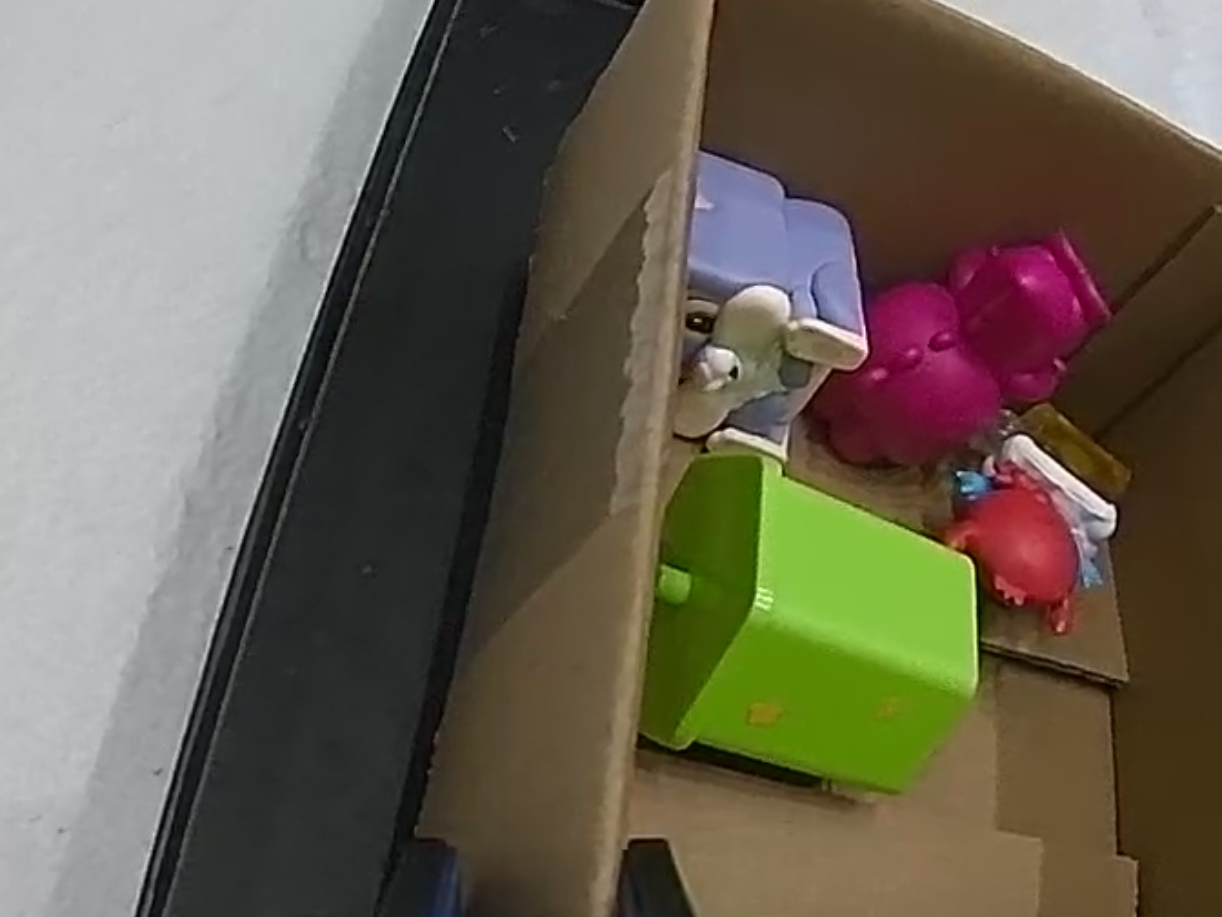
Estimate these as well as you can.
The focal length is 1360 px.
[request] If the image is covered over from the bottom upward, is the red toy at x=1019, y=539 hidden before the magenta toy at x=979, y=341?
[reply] yes
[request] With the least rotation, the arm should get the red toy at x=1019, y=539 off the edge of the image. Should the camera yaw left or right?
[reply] left
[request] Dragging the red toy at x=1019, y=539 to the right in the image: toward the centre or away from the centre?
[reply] away from the centre
